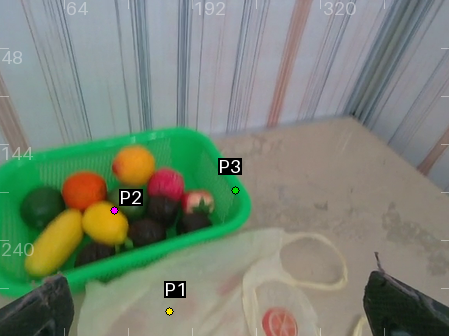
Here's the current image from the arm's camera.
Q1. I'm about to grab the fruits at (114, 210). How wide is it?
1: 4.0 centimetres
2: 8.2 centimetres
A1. 2

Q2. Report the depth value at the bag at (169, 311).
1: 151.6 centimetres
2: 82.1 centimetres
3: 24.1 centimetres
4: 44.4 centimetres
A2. 4

